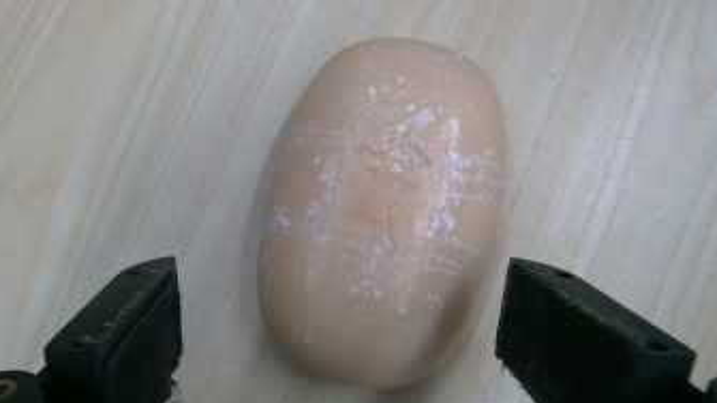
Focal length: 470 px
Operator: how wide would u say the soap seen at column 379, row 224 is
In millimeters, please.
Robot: About 56 mm, judging by the image.
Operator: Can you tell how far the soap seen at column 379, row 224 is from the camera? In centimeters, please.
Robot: Depth: 11.0 cm.
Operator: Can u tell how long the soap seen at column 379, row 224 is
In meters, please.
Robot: 0.089 m, roughly.
